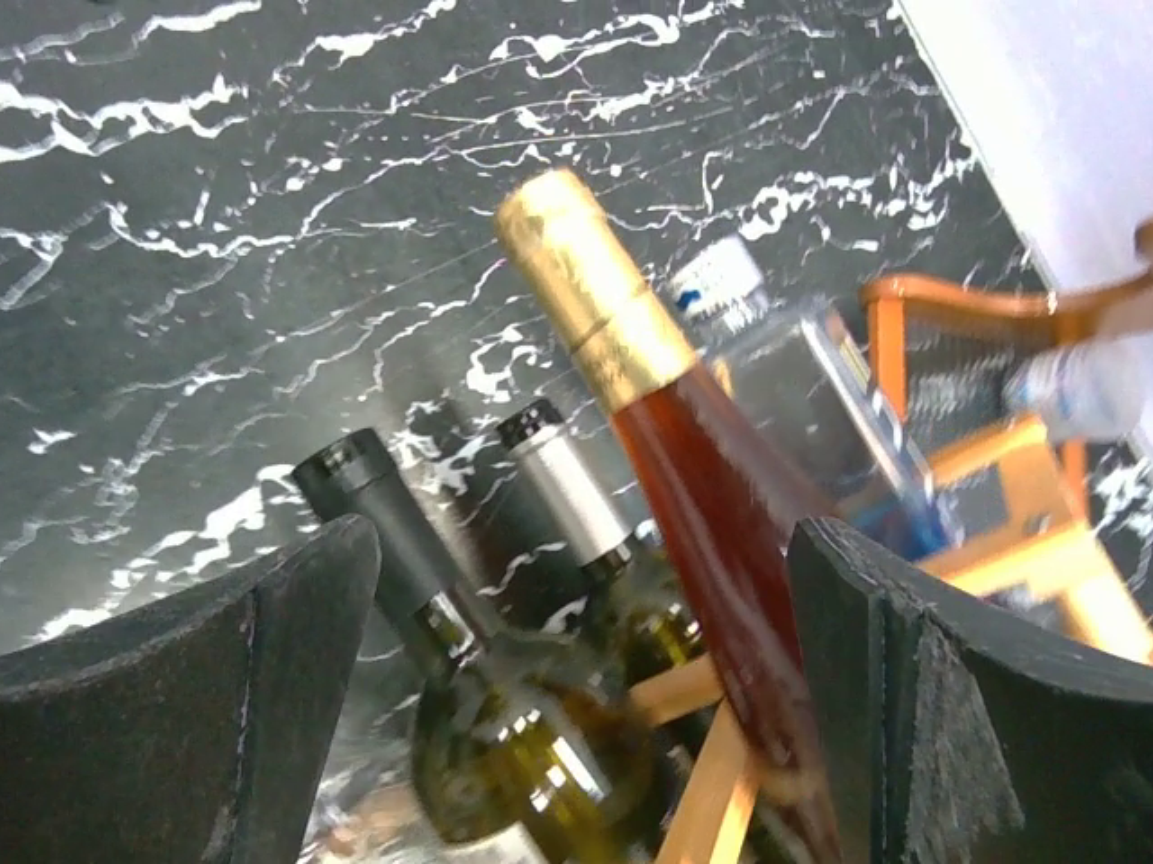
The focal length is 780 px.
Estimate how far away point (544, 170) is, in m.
0.435
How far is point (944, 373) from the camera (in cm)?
50.1
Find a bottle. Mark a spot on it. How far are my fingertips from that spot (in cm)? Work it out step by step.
Where the fingertips would meet: pixel (583, 532), depth ≈ 14.9 cm
Bottle: pixel (726, 494), depth ≈ 19.3 cm
Ahead = object depth - fingertip depth = 19.3 - 14.9 = 4.4 cm
Right of the fingertips ≈ 3.3 cm
Down from the fingertips ≈ -0.4 cm
Distance = sqrt(ahead^2 + right^2 + down^2) = sqrt(4.4^2 + 3.3^2 + (-0.4)^2) = 5.5 cm
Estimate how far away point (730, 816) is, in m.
0.201
